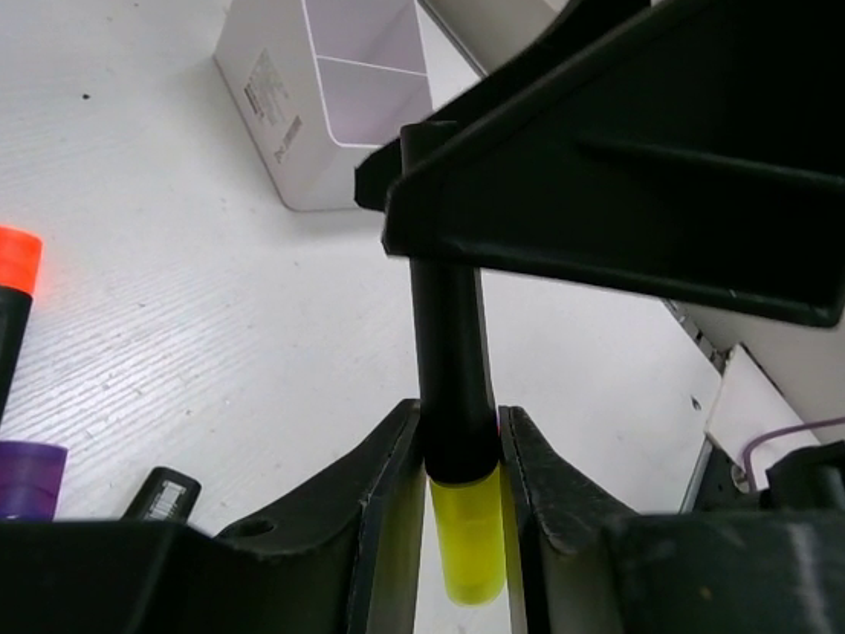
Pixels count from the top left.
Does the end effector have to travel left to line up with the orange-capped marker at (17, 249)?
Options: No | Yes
Yes

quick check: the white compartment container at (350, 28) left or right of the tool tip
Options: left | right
left

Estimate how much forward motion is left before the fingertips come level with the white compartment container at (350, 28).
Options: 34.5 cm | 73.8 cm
34.5 cm

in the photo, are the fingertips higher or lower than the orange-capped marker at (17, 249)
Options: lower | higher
lower

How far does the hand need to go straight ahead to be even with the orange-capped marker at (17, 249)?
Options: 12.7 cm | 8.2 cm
12.7 cm

